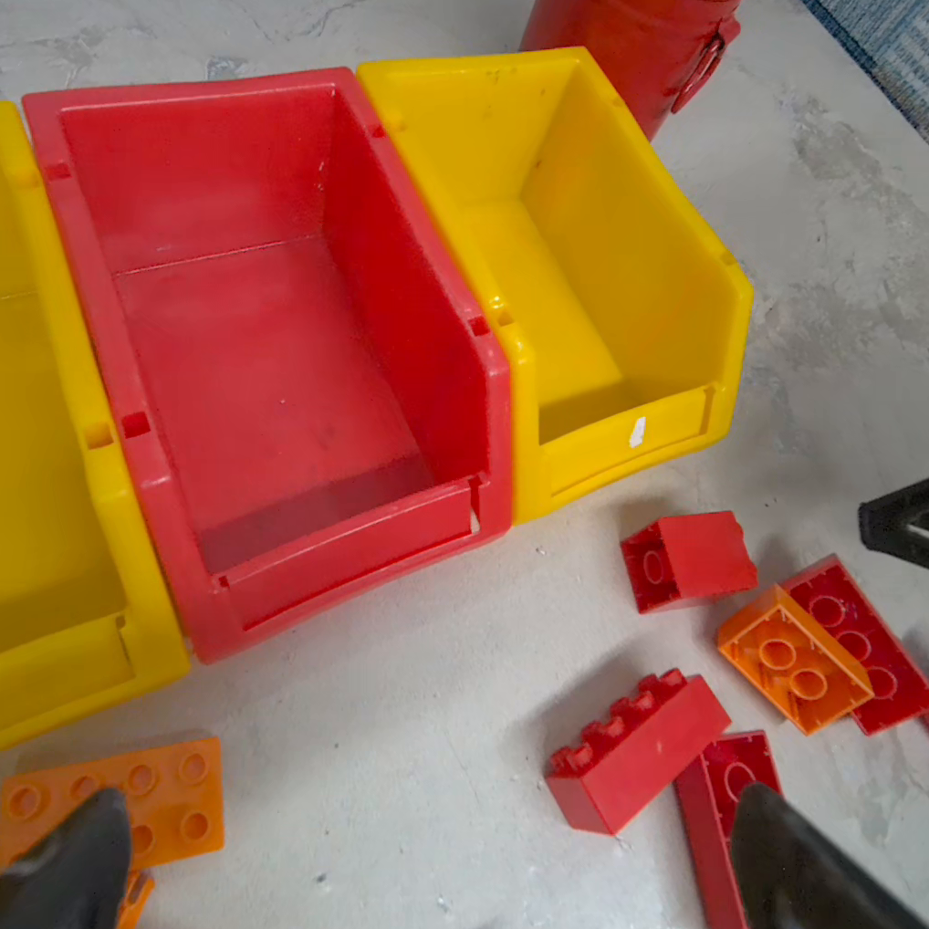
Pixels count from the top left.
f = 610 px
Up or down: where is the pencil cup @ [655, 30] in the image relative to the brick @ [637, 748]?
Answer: Up.
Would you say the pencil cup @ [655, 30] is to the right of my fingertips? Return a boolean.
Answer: True
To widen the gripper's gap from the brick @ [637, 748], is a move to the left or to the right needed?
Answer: Left.
